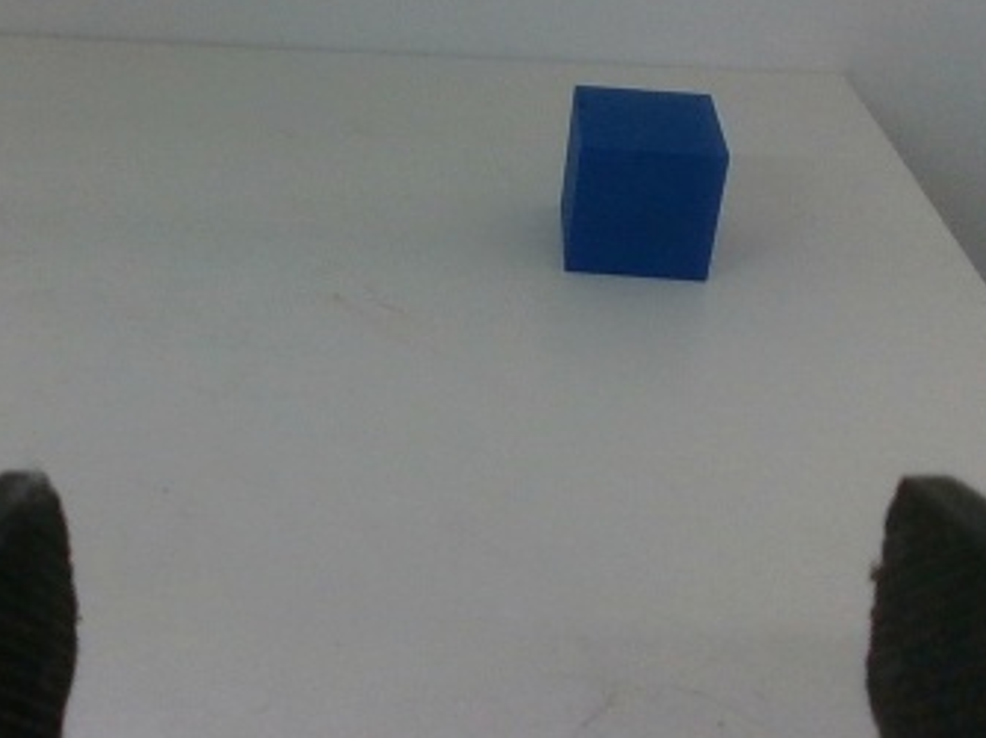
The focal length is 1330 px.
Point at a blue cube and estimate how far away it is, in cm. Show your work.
Location: (642, 187)
Edges: (638, 276), (651, 93)
Apparent span = sqrt((651 - 638)**2 + (276 - 93)**2) = 183 px
Actual span ~ 6.7 cm
Distance = focal length * actual span / apparent span = 1330 * 6.7 / 183 = 48.7 cm
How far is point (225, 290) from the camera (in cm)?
45.1
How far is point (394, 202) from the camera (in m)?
0.514
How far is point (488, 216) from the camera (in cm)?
50.4
